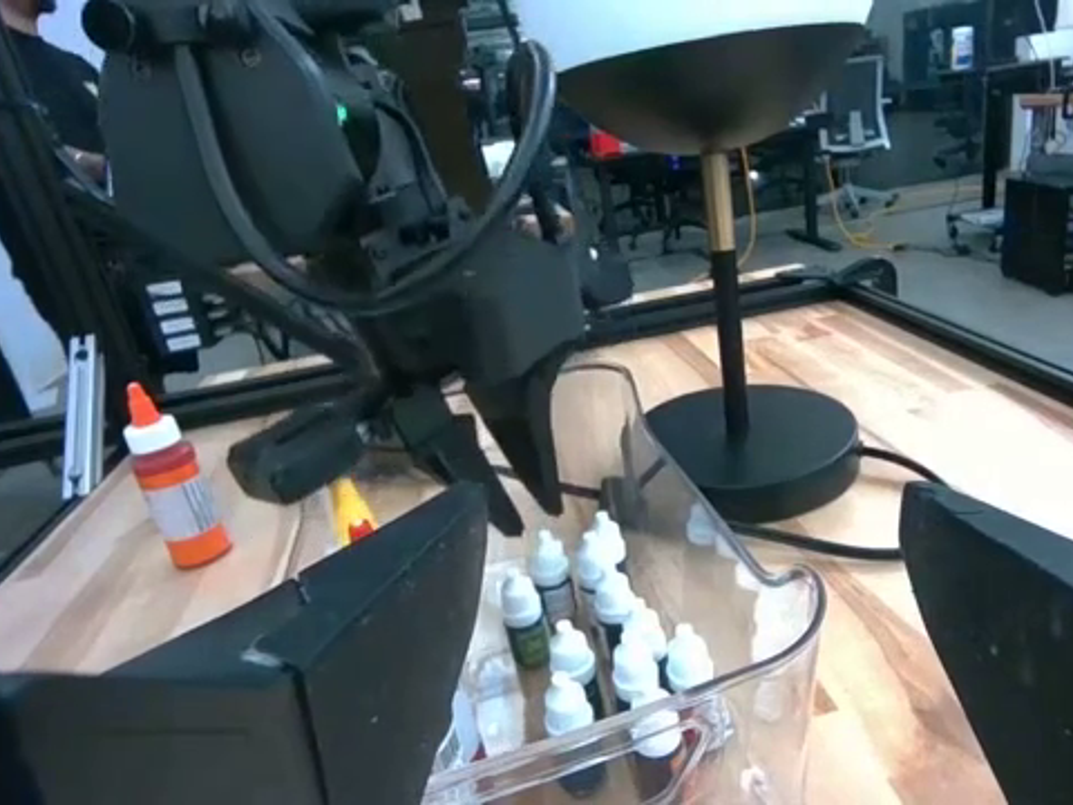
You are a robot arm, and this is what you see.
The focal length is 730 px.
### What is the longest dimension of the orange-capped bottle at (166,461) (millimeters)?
121mm

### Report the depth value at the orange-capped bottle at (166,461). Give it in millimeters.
437mm

